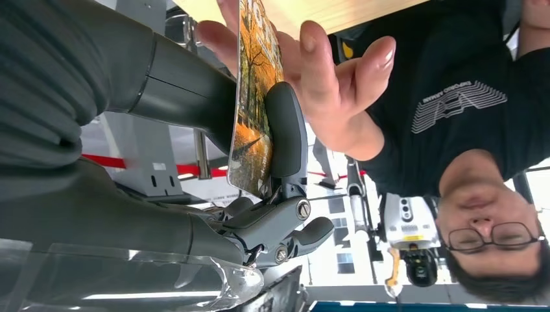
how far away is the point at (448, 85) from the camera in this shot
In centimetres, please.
~64.8 cm
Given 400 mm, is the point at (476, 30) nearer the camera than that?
No
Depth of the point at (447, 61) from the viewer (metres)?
~0.657 m
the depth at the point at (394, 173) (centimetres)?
~68.0 cm
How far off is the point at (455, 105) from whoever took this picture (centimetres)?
~63.5 cm
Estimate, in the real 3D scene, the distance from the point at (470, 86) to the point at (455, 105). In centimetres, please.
~5.5 cm
